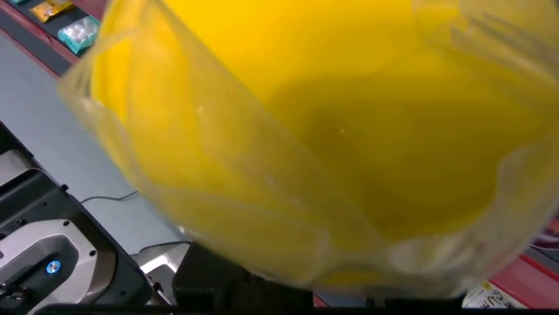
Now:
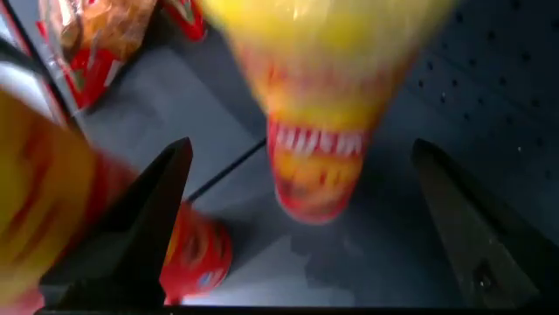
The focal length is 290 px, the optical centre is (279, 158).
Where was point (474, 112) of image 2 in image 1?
out of view
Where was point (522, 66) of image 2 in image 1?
out of view
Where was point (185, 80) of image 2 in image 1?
out of view
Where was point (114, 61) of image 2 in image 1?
out of view
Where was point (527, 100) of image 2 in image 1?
out of view
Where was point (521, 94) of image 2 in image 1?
out of view
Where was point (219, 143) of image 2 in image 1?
out of view
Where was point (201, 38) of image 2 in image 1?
out of view
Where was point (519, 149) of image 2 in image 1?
out of view
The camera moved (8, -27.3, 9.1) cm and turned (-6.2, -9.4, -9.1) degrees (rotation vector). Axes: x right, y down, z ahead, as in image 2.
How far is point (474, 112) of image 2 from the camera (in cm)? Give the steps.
Match in image 1: out of view, so can't triangulate
Estimated depth ≈ 24.5 cm
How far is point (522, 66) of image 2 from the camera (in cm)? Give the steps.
Match in image 1: out of view, so can't triangulate
Estimated depth ≈ 19.8 cm
